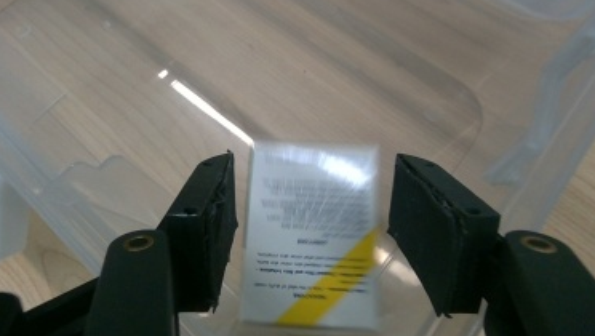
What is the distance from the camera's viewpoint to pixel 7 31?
228 millimetres

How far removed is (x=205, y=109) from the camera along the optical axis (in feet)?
0.673

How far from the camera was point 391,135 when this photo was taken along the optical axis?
0.198 m

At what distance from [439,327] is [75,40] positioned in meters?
0.275

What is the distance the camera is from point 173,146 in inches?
7.79

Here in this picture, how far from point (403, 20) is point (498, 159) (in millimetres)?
104

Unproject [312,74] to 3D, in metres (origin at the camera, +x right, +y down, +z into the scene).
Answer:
(0.009, -0.057, 0.212)

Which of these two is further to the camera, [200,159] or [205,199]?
[200,159]

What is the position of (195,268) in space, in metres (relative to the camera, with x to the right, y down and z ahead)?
(-0.021, 0.021, 0.073)

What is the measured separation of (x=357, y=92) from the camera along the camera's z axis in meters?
0.208

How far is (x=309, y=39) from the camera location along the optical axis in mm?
220

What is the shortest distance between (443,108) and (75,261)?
8.64 inches

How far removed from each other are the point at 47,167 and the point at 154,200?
0.070 meters

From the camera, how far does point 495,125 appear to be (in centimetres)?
20.1

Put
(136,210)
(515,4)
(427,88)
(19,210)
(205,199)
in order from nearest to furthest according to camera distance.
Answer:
(205,199) < (19,210) < (136,210) < (427,88) < (515,4)

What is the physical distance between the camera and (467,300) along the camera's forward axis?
7.5cm

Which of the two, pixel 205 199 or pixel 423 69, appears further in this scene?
pixel 423 69
